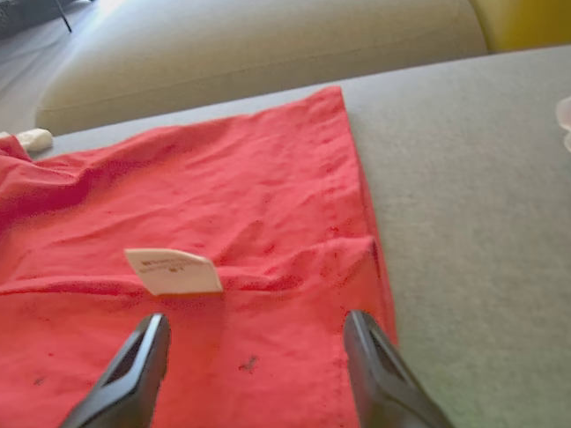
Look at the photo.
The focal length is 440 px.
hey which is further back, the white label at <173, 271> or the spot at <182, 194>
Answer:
The spot at <182, 194>.
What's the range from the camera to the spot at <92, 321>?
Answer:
0.157 m.
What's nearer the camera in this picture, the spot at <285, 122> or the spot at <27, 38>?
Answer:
The spot at <285, 122>.
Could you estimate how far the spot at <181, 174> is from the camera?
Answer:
0.245 m.
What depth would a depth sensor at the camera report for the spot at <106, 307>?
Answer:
0.161 m.
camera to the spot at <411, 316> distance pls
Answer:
0.156 m.
